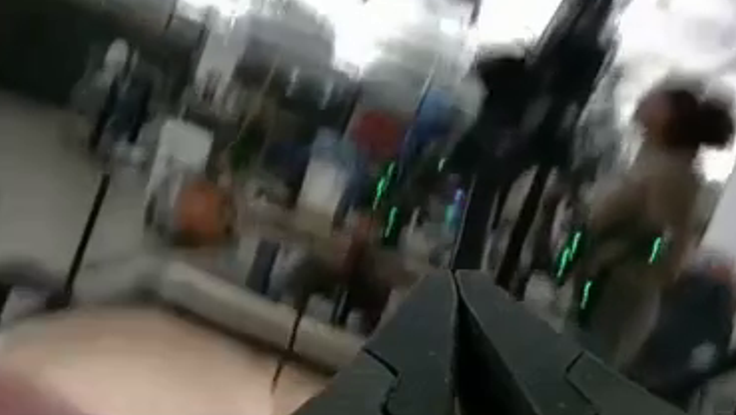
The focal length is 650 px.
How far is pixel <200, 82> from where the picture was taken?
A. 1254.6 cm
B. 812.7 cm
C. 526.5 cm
C
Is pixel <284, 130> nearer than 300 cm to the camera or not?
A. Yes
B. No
B
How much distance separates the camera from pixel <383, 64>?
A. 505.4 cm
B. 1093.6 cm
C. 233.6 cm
A
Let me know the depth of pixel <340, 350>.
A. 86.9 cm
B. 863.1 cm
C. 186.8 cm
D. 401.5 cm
A
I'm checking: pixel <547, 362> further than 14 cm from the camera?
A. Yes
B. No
B
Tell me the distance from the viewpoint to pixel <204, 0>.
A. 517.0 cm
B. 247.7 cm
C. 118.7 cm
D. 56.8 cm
A
